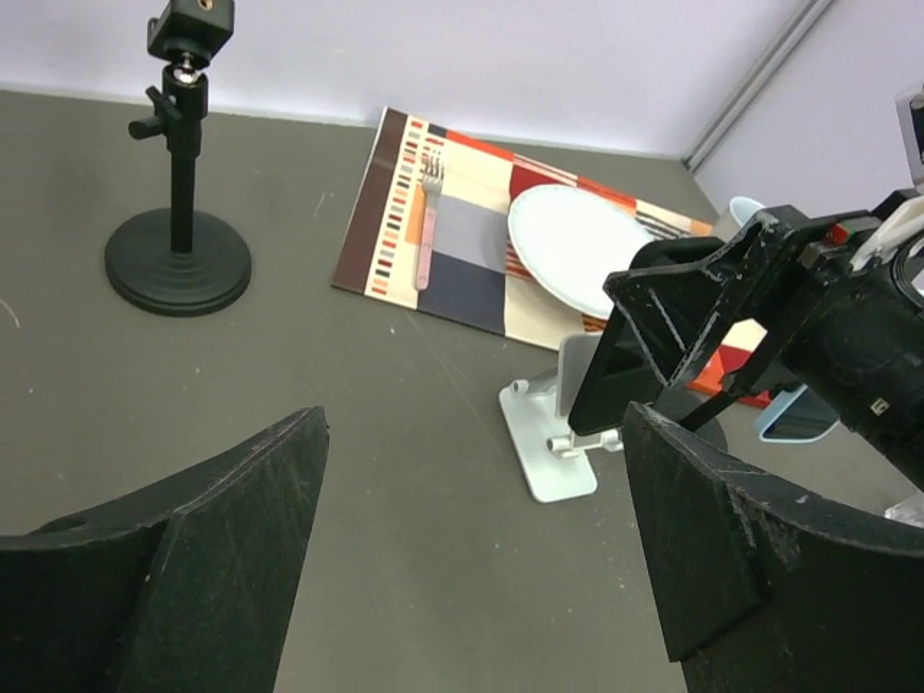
Hey, is the white phone stand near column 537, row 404 within 20 cm of your fingertips right now? Answer yes or no.
No
